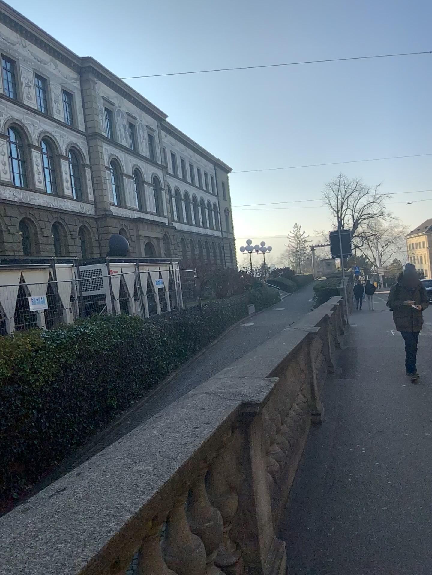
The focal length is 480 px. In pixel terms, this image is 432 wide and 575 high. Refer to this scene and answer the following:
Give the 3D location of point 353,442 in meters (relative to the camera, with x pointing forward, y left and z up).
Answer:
(4.68, -1.35, -1.58)

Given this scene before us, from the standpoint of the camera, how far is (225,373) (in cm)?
282

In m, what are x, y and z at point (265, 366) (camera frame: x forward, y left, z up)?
(3.19, -0.34, -0.57)

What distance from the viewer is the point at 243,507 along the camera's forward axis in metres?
2.30

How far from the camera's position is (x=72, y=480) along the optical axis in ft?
4.31

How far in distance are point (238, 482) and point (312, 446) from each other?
251cm

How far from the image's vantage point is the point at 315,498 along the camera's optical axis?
3.45 m

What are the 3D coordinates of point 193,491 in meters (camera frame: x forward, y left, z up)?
(1.92, 0.09, -0.85)

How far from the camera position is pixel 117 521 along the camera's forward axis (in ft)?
3.58

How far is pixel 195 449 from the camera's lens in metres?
1.62

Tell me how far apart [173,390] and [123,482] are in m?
1.16

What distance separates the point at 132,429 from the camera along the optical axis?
178 cm

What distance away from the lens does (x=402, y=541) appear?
2.87 m

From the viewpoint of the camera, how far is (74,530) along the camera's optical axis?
1045 millimetres
